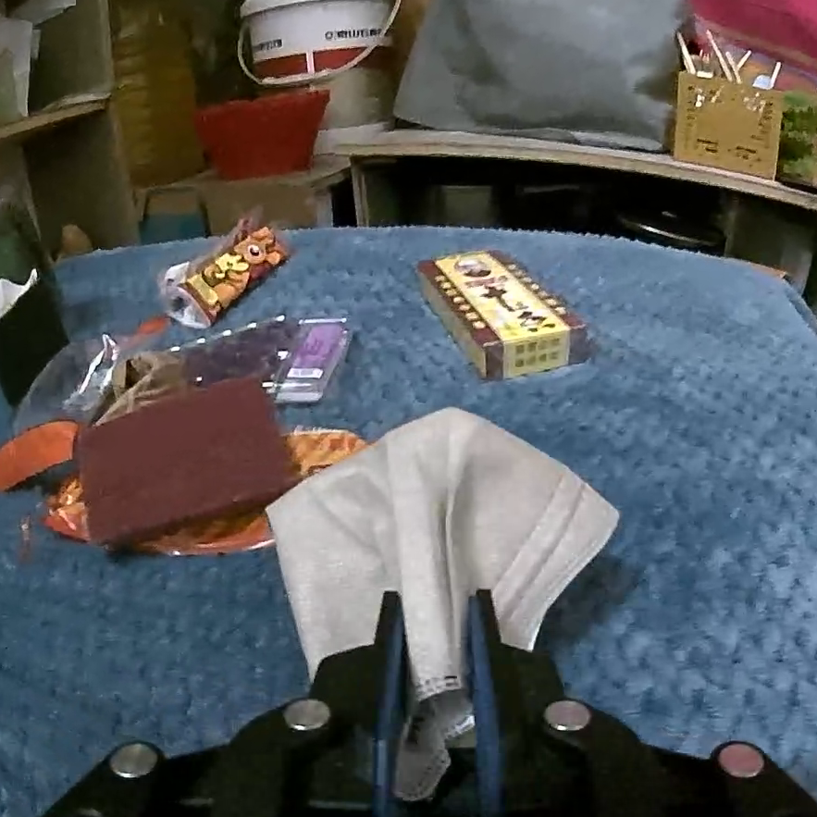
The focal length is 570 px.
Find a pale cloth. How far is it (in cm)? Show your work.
Position in the image: (432, 517)
Endpoints: (300, 646), (562, 463)
Span in the image = sqrt((562 - 300)^2 + (646 - 463)^2) = 320 px
Actual span ≈ 8.3 cm
Depth = focal length * actual span / span in the image = 570 * 8.3 / 320 = 14.8 cm
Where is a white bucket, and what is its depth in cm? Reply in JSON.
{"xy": [321, 27], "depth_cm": 76.6}
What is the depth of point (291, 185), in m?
0.684
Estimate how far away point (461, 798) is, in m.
0.122
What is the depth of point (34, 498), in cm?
22.4
